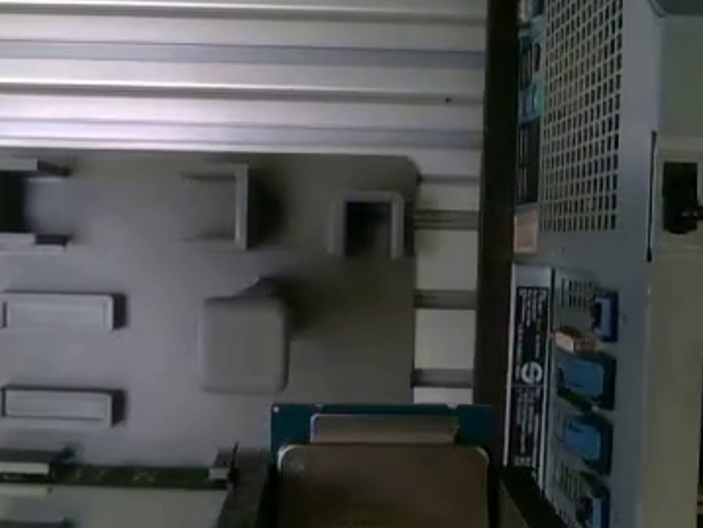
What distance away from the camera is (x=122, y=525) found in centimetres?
38.1

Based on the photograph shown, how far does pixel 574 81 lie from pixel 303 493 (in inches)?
7.72

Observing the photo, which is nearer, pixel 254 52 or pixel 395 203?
pixel 395 203

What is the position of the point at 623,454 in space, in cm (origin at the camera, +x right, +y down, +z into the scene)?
(8.0, 5.6, 23.1)

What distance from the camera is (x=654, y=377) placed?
0.217 metres

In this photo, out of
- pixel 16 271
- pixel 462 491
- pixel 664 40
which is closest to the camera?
pixel 462 491

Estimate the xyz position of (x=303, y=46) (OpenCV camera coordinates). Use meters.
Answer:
(-0.024, -0.108, 0.383)

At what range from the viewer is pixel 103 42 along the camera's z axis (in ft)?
1.246

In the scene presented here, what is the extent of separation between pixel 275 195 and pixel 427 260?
8.1 cm

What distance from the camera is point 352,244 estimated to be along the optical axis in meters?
0.378

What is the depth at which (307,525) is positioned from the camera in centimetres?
15.7

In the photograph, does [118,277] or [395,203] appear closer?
[395,203]

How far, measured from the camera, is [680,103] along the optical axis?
0.214 meters

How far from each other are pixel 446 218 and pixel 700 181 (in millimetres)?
178

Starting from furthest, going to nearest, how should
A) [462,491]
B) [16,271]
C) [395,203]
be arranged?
[16,271] > [395,203] > [462,491]

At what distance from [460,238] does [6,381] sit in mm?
235

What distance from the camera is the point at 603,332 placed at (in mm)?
241

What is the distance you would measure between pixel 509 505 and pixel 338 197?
21.3 cm

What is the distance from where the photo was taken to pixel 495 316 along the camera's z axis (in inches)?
14.64

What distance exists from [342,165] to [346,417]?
234mm

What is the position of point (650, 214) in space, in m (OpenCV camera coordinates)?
(0.083, -0.014, 0.217)

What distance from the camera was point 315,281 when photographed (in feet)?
1.249
